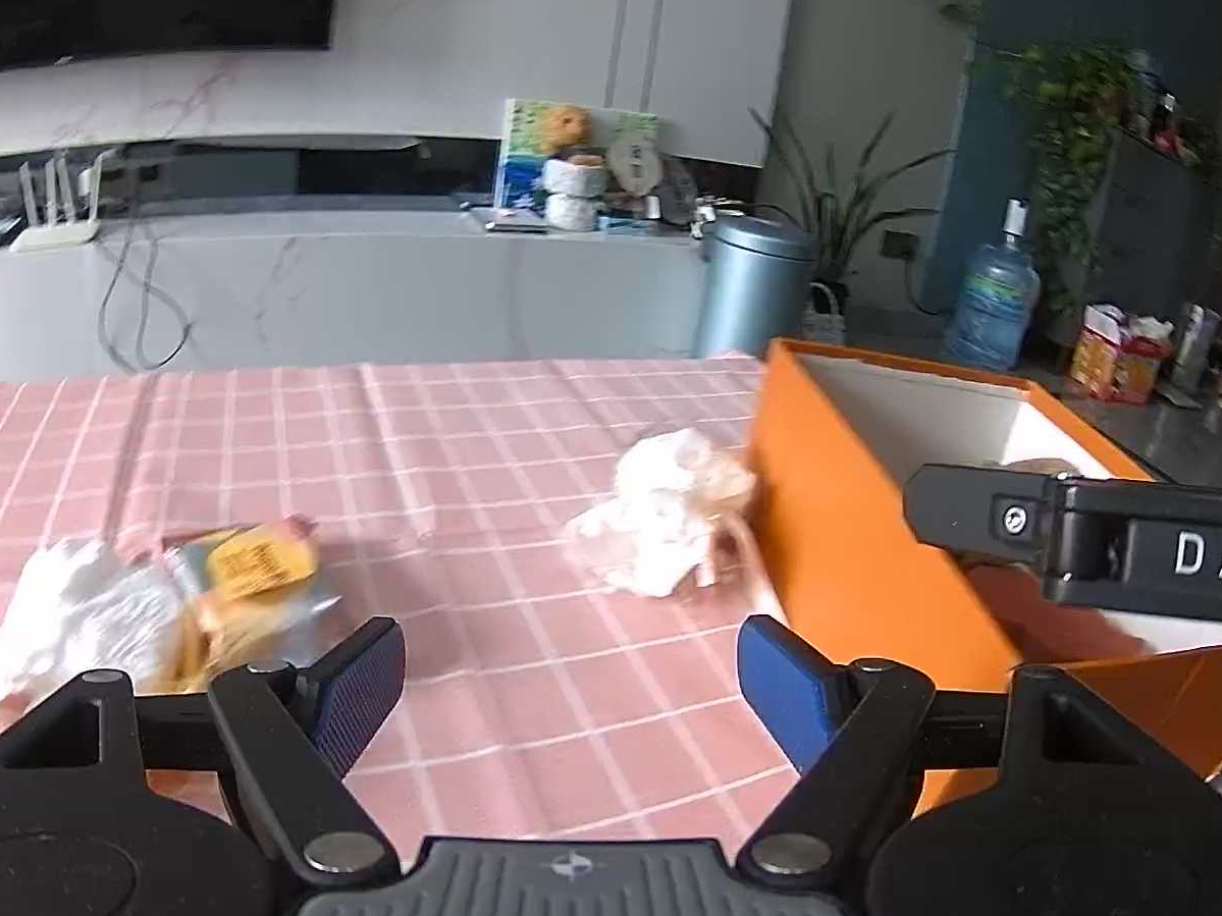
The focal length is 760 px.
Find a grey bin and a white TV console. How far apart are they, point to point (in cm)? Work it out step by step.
Grey bin: pixel (756, 285), depth: about 161.7 cm
White TV console: pixel (323, 280), depth: about 150.3 cm
Offset in the image plane: about 92.7 cm
Depth offset = 161.7 - 150.3 = 11.4 cm
Straight-line distance = sqrt(offset in the image plane^2 + depth offset^2) = sqrt(92.7^2 + 11.4^2) = 93.4 cm
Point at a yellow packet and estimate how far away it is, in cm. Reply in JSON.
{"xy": [257, 560], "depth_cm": 33.8}
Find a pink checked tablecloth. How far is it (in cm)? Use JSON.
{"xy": [466, 464], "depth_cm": 50.4}
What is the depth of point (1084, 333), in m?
2.293
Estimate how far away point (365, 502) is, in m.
0.448
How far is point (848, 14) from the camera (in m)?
1.849
